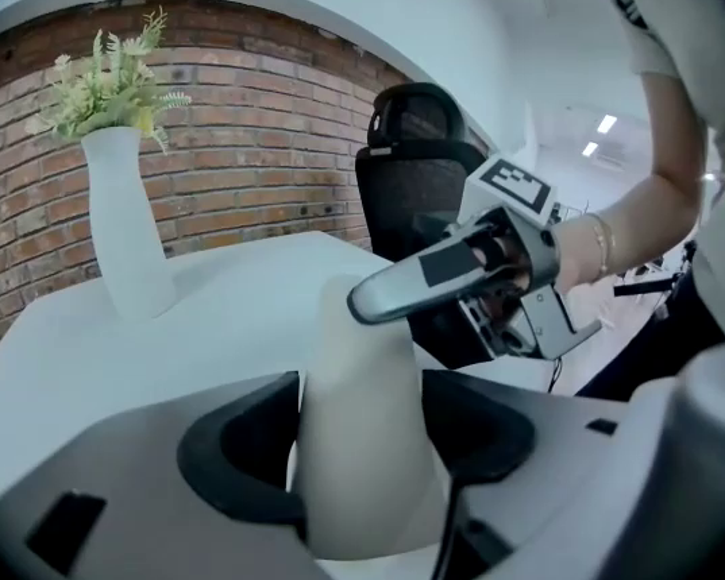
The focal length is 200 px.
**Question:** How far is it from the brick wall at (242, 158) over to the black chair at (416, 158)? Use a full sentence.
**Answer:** The 3D distance between the brick wall at (242, 158) and the black chair at (416, 158) comes to 48 centimeters.

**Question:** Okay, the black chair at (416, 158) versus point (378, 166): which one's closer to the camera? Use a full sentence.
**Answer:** Looking at the black chair at (416, 158) and point (378, 166), the camera sits closer to the black chair at (416, 158).

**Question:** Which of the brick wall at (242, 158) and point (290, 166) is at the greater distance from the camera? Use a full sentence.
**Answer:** Of the brick wall at (242, 158) and point (290, 166), the one farther from the camera is point (290, 166).

